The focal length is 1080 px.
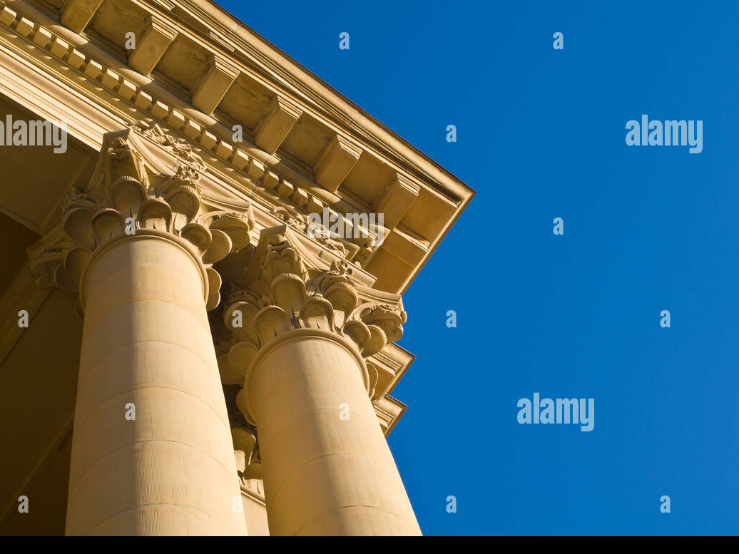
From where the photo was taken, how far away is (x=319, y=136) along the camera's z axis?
32.0 meters

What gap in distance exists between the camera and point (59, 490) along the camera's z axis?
97.3 feet

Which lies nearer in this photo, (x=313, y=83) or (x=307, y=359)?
(x=307, y=359)

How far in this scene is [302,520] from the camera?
20972 mm

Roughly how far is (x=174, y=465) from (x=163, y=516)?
50.2 inches

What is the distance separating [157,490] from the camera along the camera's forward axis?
655 inches

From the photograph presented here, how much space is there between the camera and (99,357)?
2037cm

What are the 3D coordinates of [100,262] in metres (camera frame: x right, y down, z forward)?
(-5.96, -0.32, 23.78)

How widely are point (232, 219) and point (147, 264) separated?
428 centimetres

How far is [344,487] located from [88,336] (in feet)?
19.5

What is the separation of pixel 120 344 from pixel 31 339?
27.8ft

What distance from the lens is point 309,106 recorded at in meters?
31.7

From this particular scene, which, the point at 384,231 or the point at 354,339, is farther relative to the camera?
the point at 384,231

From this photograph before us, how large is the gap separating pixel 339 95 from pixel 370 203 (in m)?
3.45

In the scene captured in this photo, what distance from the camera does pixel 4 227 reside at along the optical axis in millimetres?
27560

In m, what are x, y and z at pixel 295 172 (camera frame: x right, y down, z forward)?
(-2.17, -3.08, 31.65)

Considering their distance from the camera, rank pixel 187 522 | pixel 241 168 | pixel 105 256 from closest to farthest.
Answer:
pixel 187 522 → pixel 105 256 → pixel 241 168

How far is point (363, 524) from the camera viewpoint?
66.7 ft

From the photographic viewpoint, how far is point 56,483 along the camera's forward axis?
96.9ft

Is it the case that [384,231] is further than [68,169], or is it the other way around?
[384,231]

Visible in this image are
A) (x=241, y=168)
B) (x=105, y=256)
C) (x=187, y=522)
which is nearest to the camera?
(x=187, y=522)

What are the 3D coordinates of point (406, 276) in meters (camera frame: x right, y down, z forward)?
(1.17, -0.02, 33.91)

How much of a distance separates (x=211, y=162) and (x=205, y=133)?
0.86m
